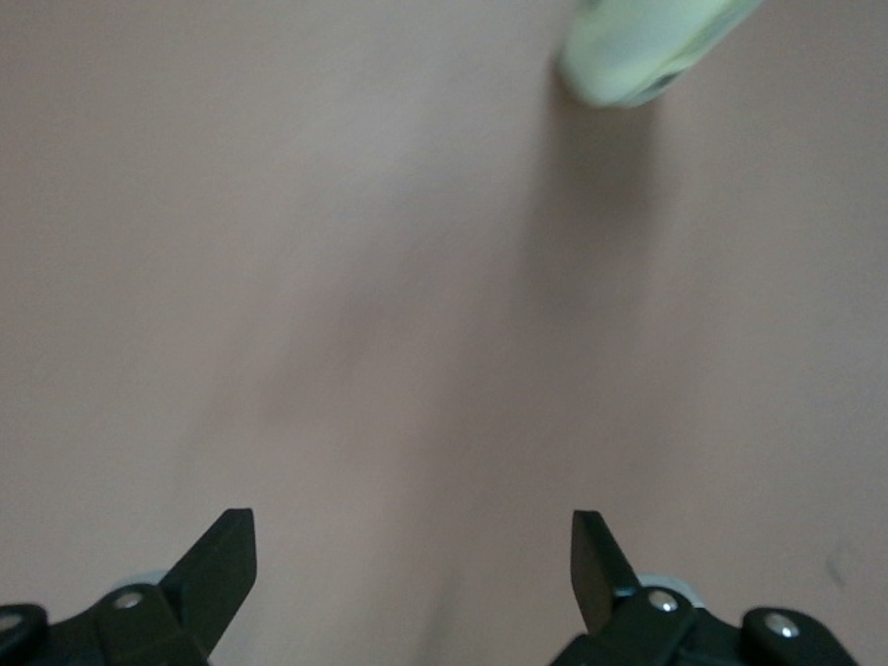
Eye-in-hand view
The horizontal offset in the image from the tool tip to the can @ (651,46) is 10.6 cm to the right.
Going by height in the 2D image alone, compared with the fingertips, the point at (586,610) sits lower.
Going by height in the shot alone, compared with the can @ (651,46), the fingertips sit lower.
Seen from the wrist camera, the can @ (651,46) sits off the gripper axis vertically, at 19.2 cm up.
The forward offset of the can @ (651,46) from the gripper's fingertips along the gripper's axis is 10.5 cm.
